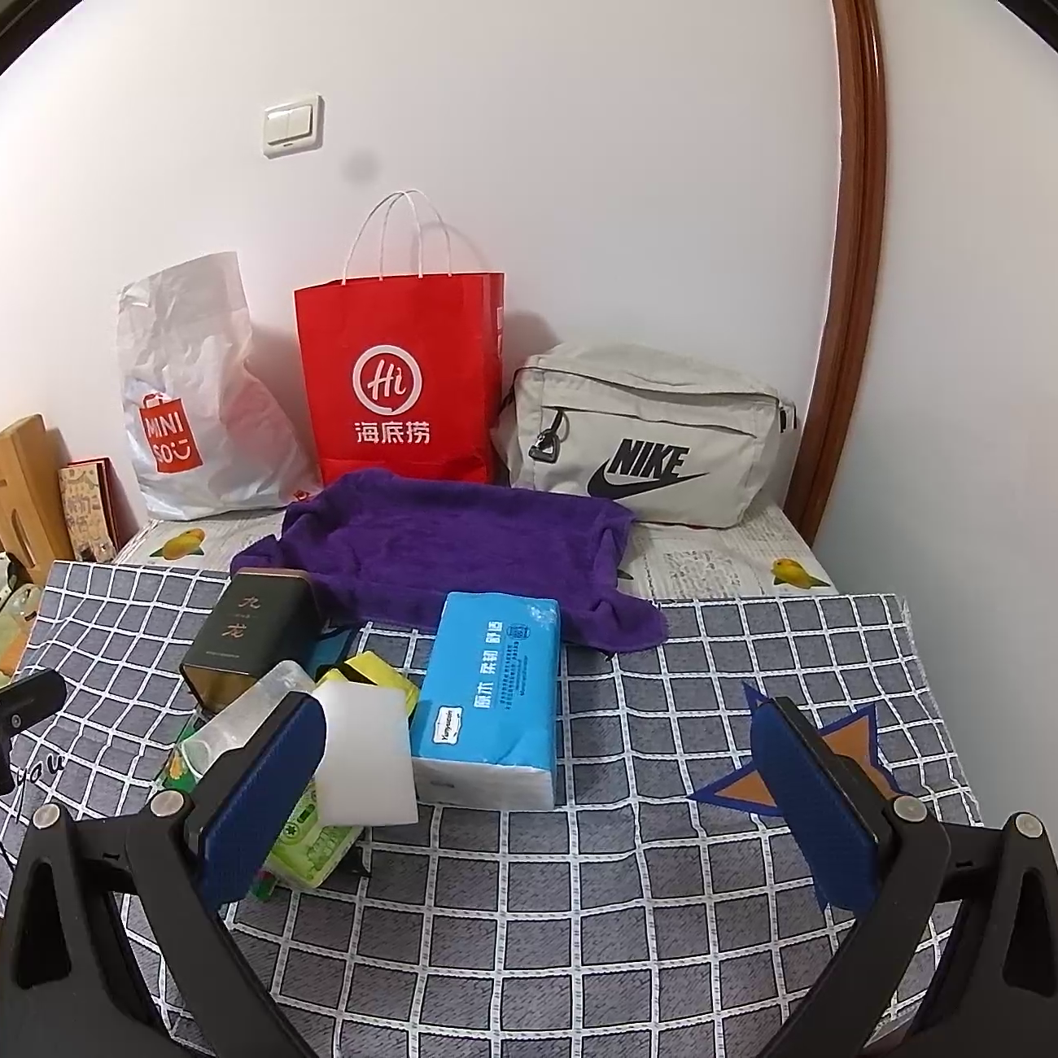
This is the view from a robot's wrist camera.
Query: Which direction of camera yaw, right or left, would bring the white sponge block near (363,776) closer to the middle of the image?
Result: left
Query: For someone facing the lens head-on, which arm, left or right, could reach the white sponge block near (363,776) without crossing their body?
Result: right
